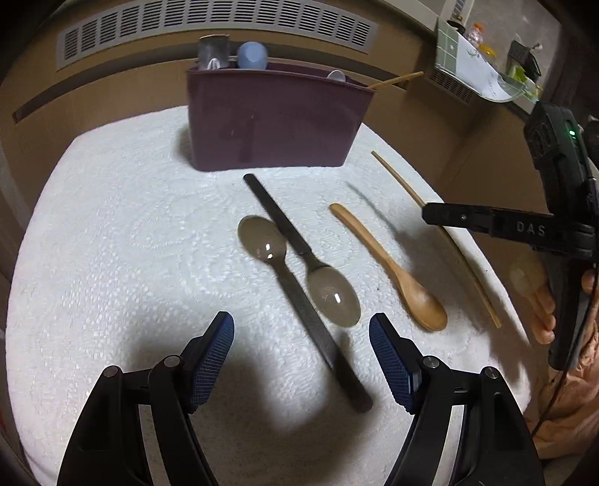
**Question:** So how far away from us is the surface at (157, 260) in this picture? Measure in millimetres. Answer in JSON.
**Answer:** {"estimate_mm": 143}

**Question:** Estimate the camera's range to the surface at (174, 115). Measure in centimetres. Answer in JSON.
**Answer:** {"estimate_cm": 27.8}

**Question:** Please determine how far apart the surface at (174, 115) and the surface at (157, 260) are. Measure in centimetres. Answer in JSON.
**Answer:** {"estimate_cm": 27.9}

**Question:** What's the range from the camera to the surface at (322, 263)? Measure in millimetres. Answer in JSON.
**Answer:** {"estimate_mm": 169}

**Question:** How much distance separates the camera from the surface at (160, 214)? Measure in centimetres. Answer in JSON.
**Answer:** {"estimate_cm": 16.6}

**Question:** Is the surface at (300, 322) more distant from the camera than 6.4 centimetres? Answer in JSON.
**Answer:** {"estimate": true}

